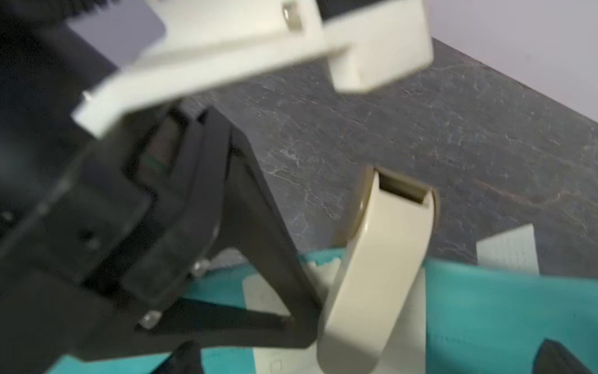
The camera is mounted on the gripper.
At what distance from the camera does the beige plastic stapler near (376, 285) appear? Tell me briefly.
The beige plastic stapler near (376, 285) is at a depth of 0.13 metres.
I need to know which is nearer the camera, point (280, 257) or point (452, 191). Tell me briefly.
Between point (280, 257) and point (452, 191), the one more in the foreground is point (280, 257).
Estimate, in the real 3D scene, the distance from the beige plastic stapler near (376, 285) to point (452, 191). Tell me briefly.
The real-world distance between the beige plastic stapler near (376, 285) and point (452, 191) is approximately 0.33 metres.
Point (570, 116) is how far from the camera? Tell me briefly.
The distance between the lens and point (570, 116) is 0.45 metres.
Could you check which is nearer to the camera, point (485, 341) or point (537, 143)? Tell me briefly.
Of point (537, 143) and point (485, 341), the one nearer the lens is point (485, 341).
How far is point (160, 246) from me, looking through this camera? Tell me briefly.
Point (160, 246) sits 0.09 metres from the camera.
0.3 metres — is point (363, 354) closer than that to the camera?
Yep
